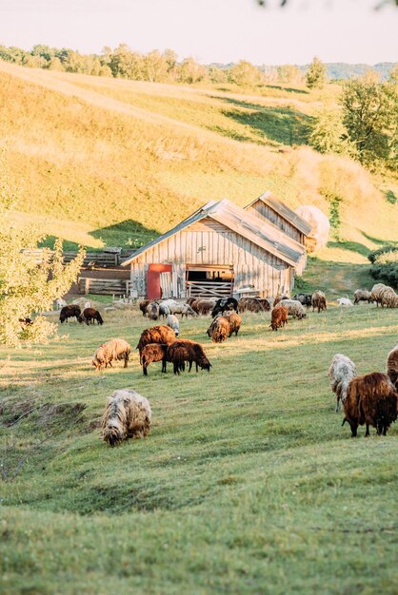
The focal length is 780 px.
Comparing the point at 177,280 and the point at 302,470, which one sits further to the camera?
the point at 177,280

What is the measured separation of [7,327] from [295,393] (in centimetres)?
1053

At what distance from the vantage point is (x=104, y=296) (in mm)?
52531

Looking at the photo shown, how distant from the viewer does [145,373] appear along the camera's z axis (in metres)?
24.2

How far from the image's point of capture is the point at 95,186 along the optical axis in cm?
7512

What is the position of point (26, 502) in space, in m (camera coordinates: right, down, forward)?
(-3.11, 3.69, 13.98)

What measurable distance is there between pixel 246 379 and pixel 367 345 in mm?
4736

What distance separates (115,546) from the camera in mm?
8875

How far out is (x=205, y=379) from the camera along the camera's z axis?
22.8 metres

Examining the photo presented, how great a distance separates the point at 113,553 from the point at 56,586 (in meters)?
1.14

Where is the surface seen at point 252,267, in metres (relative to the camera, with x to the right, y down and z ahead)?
(3.28, -1.83, 47.38)

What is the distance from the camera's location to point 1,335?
25578mm

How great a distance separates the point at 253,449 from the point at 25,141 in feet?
228

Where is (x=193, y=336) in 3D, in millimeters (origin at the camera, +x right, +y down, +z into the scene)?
(-213, 1605, 31594)

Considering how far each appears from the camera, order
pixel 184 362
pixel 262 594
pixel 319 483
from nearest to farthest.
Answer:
pixel 262 594 < pixel 319 483 < pixel 184 362

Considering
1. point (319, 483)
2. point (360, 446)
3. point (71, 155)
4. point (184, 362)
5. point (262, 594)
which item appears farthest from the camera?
point (71, 155)

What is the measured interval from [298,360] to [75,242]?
4081cm

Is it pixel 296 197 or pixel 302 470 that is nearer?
pixel 302 470

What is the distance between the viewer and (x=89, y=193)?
74.1 m

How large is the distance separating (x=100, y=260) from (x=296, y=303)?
85.3 ft

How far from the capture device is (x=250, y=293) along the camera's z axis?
46969 mm

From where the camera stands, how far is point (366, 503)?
10570 mm

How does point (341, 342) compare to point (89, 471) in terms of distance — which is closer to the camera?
point (89, 471)
